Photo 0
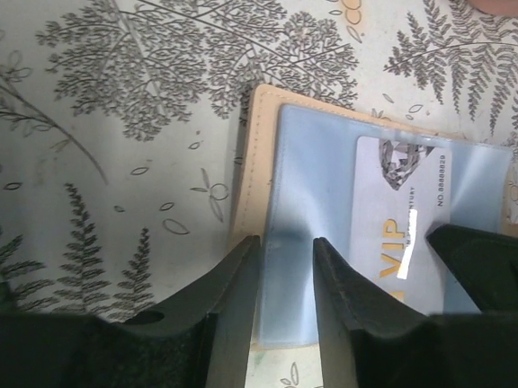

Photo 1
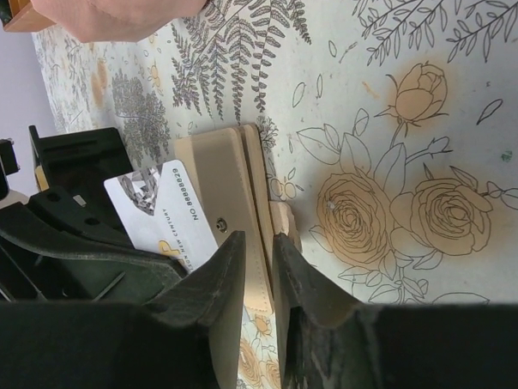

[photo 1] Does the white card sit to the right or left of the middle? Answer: left
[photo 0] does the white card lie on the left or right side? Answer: right
